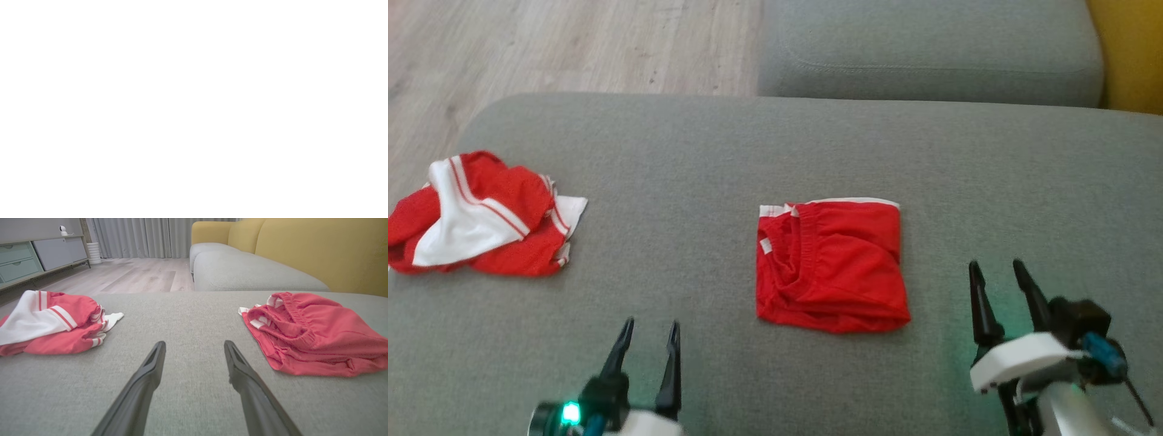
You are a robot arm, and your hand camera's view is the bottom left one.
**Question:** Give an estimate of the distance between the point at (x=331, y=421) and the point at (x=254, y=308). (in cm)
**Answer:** Approximately 16.5 cm.

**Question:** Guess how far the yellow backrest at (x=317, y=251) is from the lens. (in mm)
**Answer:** It's 746 mm away.

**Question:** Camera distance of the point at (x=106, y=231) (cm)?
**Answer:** Its depth is about 300.8 cm.

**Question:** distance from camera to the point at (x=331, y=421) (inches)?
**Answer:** Roughly 5.4 in from the viewpoint.

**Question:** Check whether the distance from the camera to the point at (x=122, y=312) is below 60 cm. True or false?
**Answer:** true

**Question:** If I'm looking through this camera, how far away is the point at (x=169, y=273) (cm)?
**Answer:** I'd say 214.0 cm.

